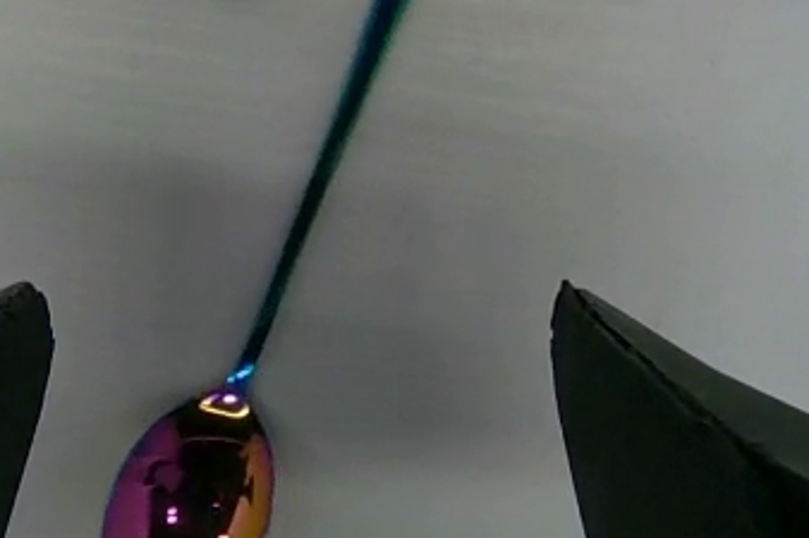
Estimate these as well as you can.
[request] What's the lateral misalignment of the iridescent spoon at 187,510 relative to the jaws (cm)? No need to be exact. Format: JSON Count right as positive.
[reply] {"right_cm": -3}
